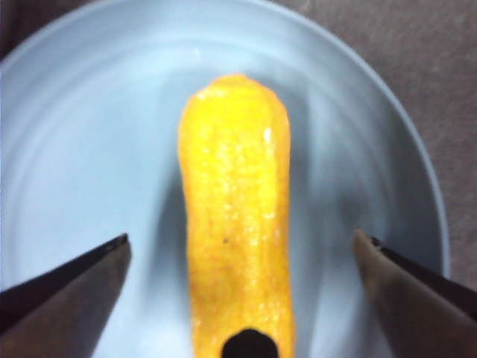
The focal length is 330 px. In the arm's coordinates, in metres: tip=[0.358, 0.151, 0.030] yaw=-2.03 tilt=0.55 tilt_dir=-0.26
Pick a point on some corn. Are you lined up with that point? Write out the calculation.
Corn: pixel (235, 202)
Going straight down, the gripper lands at: (244, 242)
Offset right in the image: about 0.000 m
Offset up in the image: about 0.014 m
Image right, in the arm's axes = (cos(yaw), sin(yaw)) = (cos(-2.03), sin(-2.03)) = (-0.443, -0.896)
Image up, in the arm's axes = (-sin(yaw), cos(yaw)) = (0.896, -0.443)
Move = offset right * image right + offset up * image up = 0.000 * (-0.443, -0.896) + 0.014 * (0.896, -0.443) = (0.013, -0.006) m
Target = tip + move = (0.358, 0.151) + (0.013, -0.006) = (0.371, 0.145) m
Length of the move = sqrt(0.013^2 + (-0.006)^2) = 0.014 m
Lined up (within 0.02 m)? 0.014 < 0.02, so yes
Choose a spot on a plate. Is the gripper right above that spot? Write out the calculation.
Plate: pixel (90, 134)
Going straight down, the gripper lands at: (244, 242)
Offset right in the image: about -0.072 m
Offset up in the image: about 0.048 m
Image right, in the arm's axes = (cos(yaw), sin(yaw)) = (cos(-2.03), sin(-2.03)) = (-0.443, -0.896)
Image up, in the arm's axes = (-sin(yaw), cos(yaw)) = (0.896, -0.443)
Move = offset right * image right + offset up * image up = -0.072 * (-0.443, -0.896) + 0.048 * (0.896, -0.443) = (0.075, 0.043) m
Target = tip + move = (0.358, 0.151) + (0.075, 0.043) = (0.433, 0.194) m
Length of the move = sqrt(0.075^2 + 0.043^2) = 0.086 m
Lined up (within 0.02 m)? 0.086 >= 0.02, so no
